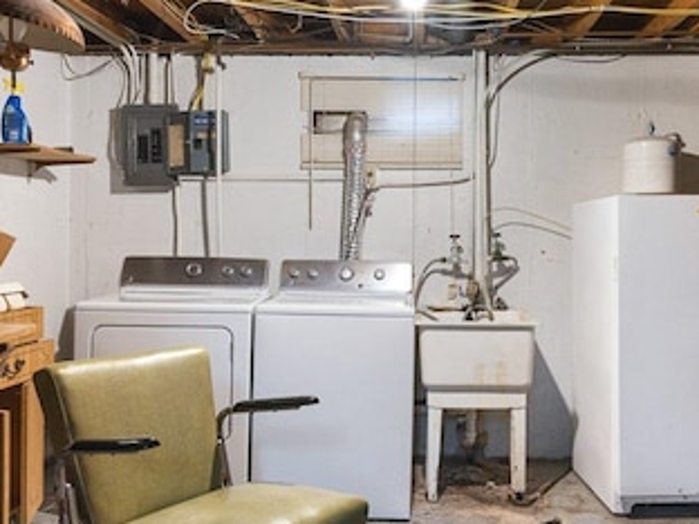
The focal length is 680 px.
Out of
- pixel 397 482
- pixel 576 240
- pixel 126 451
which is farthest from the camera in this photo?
pixel 576 240

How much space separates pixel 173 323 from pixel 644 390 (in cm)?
197

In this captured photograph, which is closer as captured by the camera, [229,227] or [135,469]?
[135,469]

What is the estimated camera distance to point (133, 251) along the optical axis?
3.72 meters

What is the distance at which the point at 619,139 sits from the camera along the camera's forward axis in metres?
3.47

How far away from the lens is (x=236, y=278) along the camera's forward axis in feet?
11.0

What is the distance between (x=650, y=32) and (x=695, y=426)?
1.98 metres

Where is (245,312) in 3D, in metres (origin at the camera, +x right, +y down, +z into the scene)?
(-0.42, 0.21, 2.85)

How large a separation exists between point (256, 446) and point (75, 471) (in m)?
1.27

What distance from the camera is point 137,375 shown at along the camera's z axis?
182cm

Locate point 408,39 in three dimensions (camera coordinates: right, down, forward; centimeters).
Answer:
(32, -115, 344)

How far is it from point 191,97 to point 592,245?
86.6 inches

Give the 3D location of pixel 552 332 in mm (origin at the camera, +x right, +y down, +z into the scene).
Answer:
(1078, 370, 3484)

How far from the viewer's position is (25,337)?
6.73 ft

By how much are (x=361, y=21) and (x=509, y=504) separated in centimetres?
225

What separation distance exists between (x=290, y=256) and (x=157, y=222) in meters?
0.73

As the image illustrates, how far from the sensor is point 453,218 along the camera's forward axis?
3545 mm

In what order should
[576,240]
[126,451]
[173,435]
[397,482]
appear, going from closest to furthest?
[126,451] < [173,435] < [397,482] < [576,240]

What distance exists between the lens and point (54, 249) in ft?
11.9

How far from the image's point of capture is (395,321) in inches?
108

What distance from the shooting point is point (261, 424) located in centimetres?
282

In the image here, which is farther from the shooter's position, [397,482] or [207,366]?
[397,482]
